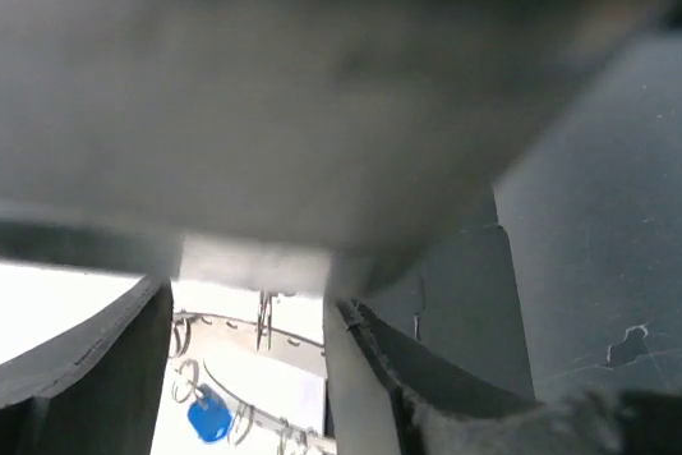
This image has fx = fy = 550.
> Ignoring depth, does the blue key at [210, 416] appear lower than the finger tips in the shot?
Yes
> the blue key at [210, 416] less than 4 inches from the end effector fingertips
No
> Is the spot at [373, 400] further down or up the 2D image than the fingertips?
Down
